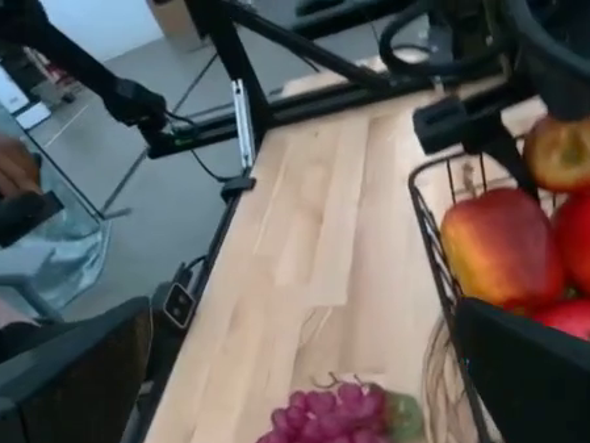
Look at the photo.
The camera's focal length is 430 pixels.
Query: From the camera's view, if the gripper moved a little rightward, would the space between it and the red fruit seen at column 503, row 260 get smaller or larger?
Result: smaller
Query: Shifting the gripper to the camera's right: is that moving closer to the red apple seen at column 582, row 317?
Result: yes
